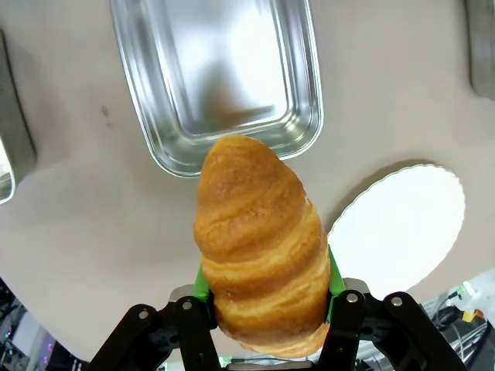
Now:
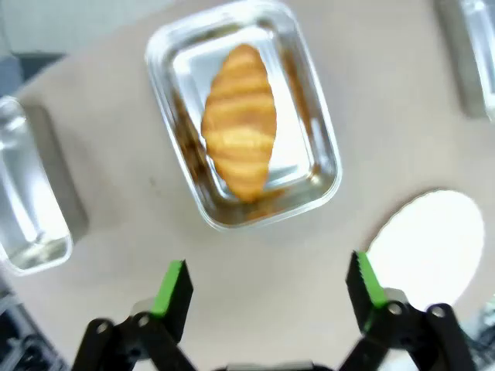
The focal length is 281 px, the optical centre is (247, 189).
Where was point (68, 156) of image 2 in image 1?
[20, 82]
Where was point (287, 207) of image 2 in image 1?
hidden
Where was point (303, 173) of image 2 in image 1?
[279, 116]
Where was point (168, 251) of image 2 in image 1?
[119, 191]
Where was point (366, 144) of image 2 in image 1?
[356, 97]
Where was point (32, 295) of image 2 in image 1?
out of view
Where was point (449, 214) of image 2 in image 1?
[434, 192]
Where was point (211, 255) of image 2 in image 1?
[165, 199]
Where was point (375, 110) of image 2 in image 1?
[373, 62]
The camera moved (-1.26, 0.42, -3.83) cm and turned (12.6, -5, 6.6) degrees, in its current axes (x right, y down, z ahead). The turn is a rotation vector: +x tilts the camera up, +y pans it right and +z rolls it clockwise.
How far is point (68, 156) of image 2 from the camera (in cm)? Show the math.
In image 1: (20, 82)
Lens distortion: too large to triangulate
Depth ~ 26.9 cm
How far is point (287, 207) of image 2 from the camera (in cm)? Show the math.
In image 1: hidden, so can't triangulate
Depth ~ 24.9 cm
